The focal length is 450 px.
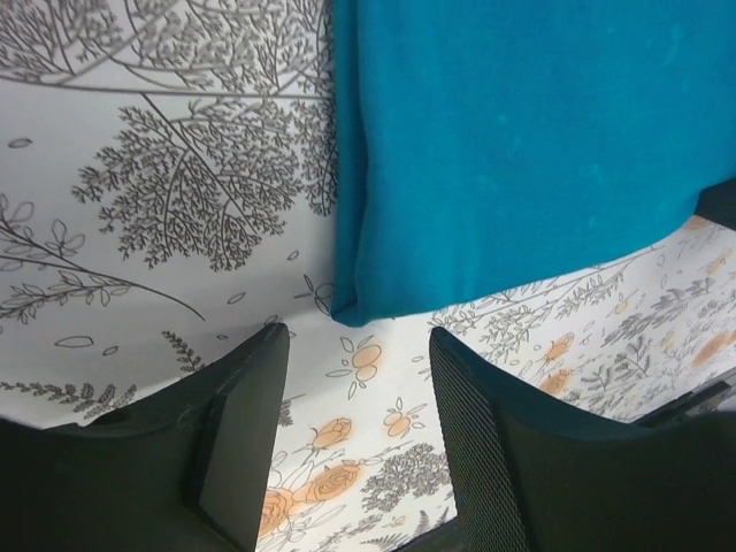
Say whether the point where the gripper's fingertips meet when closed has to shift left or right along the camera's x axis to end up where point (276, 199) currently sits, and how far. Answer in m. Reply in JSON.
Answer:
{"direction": "left", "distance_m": 0.021}

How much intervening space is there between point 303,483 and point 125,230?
5.84 inches

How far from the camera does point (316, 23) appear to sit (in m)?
0.104

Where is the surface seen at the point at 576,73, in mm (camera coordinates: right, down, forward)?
(64, -61, 130)

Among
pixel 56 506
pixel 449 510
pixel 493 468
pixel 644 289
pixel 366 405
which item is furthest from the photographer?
pixel 449 510

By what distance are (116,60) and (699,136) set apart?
0.662ft

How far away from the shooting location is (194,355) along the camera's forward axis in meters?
0.141

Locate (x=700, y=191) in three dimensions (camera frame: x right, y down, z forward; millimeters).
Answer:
(165, -43, 215)

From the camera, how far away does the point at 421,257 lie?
0.442 ft

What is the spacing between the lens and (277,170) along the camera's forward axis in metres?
0.120

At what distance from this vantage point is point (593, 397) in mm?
324

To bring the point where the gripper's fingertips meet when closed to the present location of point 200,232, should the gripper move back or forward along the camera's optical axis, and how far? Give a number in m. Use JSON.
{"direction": "back", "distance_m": 0.030}

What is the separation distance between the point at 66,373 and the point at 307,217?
8.0 centimetres

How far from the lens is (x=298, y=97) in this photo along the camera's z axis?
0.112m

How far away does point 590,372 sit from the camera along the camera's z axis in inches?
11.58

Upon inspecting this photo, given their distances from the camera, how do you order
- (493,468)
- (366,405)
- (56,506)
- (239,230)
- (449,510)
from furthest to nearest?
(449,510), (366,405), (239,230), (493,468), (56,506)

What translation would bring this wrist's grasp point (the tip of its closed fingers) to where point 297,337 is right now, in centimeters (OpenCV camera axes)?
(-2.0, 0.2, 0.7)

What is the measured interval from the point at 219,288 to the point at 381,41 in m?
0.078

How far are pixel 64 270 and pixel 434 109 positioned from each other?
100 millimetres

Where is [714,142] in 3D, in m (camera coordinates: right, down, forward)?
(0.148, -0.057, 0.185)

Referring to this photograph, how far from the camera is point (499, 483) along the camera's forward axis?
2.95 inches

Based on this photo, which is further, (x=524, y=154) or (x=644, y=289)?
(x=644, y=289)

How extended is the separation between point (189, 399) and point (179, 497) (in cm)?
2.1

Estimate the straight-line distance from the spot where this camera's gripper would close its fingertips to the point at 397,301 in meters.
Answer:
0.019

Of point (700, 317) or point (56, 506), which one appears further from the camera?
point (700, 317)

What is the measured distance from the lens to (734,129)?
0.621 feet
